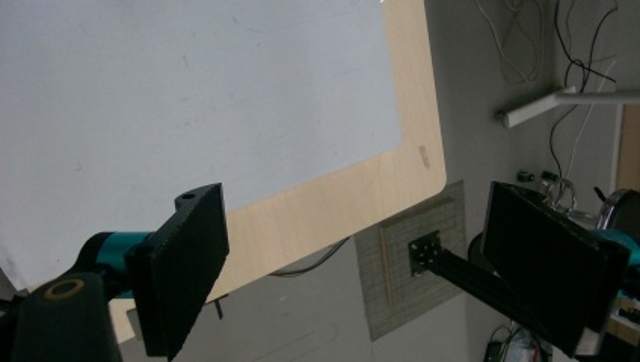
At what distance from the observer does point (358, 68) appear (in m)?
0.446

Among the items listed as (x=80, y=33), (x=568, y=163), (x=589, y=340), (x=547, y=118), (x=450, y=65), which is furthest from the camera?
(x=568, y=163)

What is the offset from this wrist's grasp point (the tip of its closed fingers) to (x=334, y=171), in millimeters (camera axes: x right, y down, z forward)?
(12, -20, 350)

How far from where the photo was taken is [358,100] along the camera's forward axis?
0.456 metres

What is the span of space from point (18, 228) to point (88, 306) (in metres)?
0.380

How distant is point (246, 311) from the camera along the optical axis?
1.193 m

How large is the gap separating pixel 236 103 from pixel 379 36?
219 mm

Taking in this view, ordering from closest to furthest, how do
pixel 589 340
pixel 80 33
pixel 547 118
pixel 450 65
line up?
1. pixel 589 340
2. pixel 80 33
3. pixel 450 65
4. pixel 547 118

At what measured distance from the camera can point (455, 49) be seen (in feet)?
4.467

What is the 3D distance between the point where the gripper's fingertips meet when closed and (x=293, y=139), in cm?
32.4

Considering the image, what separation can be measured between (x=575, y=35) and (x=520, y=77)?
1.515 feet

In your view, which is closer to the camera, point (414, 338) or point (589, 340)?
point (589, 340)

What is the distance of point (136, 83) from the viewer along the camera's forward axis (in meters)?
0.343

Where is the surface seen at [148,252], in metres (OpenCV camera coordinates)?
(-0.034, 0.014, 0.065)

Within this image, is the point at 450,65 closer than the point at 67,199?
No

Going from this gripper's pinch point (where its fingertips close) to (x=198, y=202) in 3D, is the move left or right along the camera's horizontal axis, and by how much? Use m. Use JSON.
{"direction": "left", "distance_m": 0.040}

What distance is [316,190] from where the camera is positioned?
1.566ft

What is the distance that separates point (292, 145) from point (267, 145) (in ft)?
0.106

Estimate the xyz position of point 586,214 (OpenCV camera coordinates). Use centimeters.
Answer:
(129.9, 16.8, 158.4)

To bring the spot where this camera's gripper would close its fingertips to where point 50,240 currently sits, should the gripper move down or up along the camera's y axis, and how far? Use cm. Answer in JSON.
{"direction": "down", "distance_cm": 5.6}

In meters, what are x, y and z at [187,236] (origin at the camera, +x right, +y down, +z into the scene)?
(-0.031, 0.013, 0.078)

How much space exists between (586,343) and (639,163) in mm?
2800

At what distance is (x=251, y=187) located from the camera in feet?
1.367

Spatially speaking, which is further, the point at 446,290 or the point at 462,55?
the point at 446,290

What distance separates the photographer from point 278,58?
39.9 centimetres

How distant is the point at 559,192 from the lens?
1721 millimetres

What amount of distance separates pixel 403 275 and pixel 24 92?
1.433 metres
